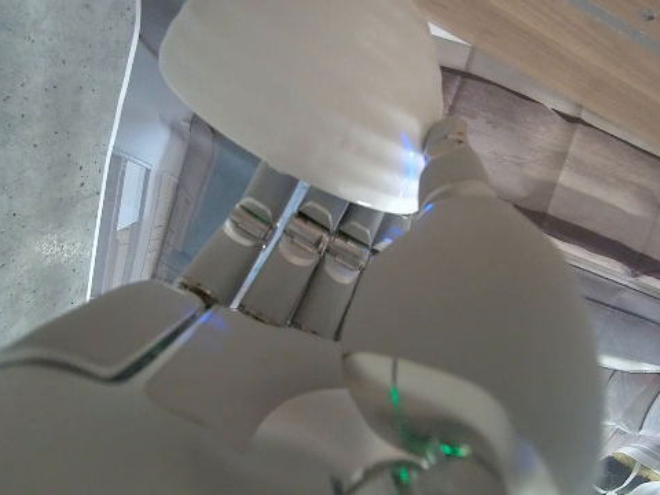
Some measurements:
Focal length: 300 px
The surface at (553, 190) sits 22in from the camera.
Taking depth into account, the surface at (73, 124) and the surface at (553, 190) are 35in apart.
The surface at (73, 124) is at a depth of 23in.
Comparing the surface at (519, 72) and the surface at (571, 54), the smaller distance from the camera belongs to the surface at (571, 54).
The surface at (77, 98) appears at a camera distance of 23in.
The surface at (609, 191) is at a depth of 22in.
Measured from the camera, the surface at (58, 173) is 23in away.
